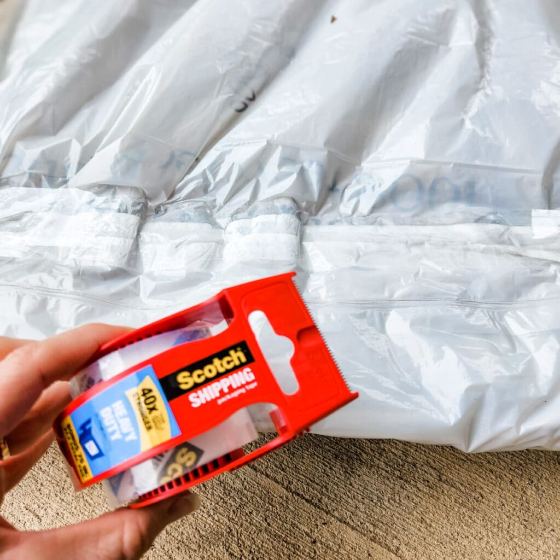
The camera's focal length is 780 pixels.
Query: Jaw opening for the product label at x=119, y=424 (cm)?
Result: 2.4 centimeters
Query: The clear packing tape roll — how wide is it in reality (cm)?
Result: 5.0 centimeters
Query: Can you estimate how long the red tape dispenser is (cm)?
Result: 9.7 centimeters
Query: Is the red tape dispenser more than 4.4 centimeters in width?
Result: Yes
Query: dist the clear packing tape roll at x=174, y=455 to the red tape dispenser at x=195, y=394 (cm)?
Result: 2.3 centimeters
